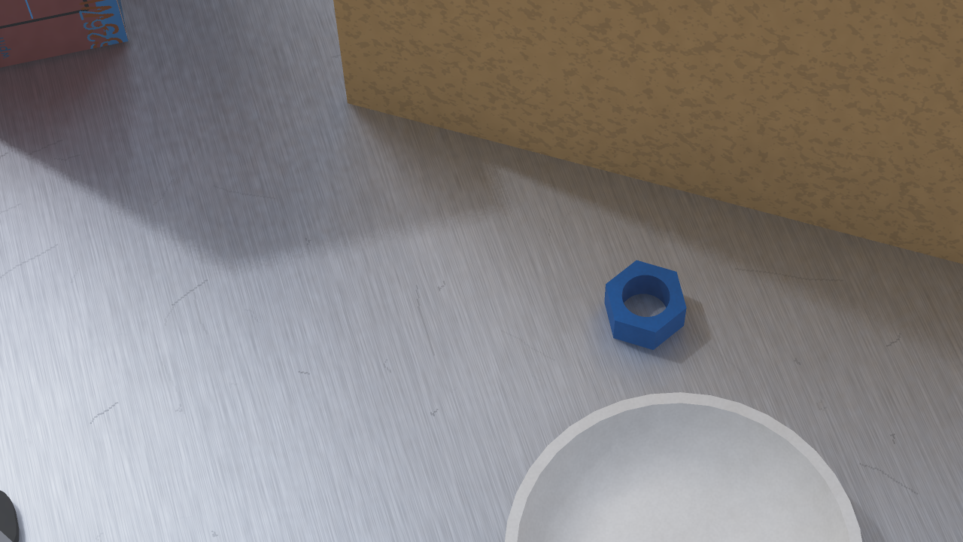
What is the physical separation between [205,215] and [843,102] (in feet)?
0.582

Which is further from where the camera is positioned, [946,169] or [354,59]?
[354,59]

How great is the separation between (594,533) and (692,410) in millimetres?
39

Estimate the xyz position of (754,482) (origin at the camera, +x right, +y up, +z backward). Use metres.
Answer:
(0.068, -0.053, -0.496)

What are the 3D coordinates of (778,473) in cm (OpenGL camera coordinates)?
(7.4, -5.0, -49.3)

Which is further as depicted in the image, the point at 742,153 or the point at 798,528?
the point at 742,153

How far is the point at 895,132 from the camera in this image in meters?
0.494

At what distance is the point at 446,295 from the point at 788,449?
102 millimetres

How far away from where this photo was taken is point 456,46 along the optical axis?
20.57 inches

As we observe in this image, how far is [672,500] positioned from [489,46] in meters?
0.127

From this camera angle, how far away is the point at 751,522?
493mm

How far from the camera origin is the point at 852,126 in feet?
1.630

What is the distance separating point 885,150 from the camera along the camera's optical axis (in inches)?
19.72

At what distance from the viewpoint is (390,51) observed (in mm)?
535

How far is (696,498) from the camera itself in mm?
497

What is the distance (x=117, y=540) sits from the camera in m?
0.499

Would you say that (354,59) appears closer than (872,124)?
No
